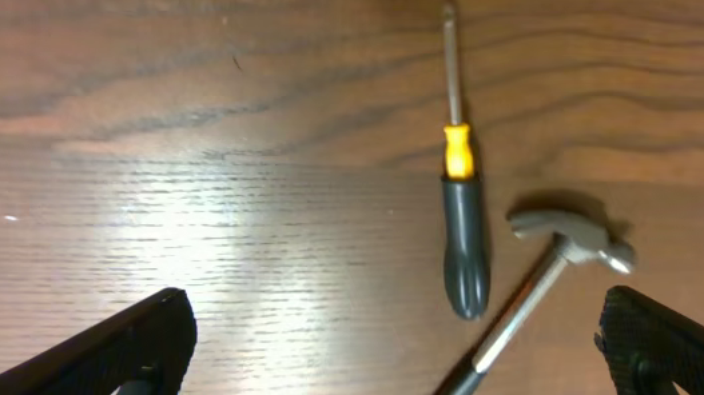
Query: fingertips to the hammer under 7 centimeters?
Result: No.
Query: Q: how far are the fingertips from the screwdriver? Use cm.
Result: 12 centimeters.
